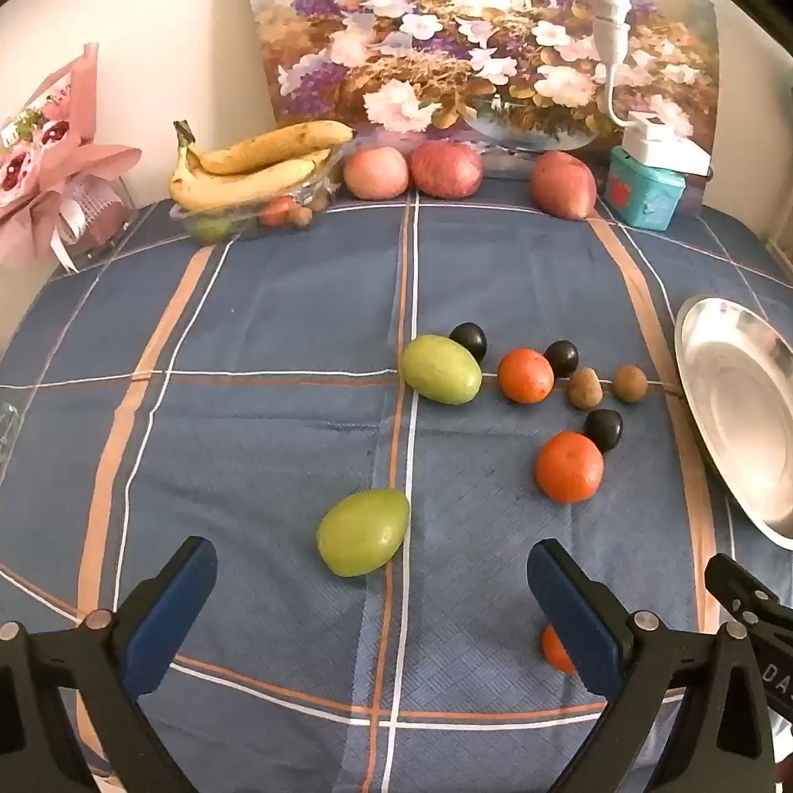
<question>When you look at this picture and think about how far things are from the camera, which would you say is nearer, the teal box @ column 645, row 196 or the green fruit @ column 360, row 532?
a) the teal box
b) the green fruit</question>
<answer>b)</answer>
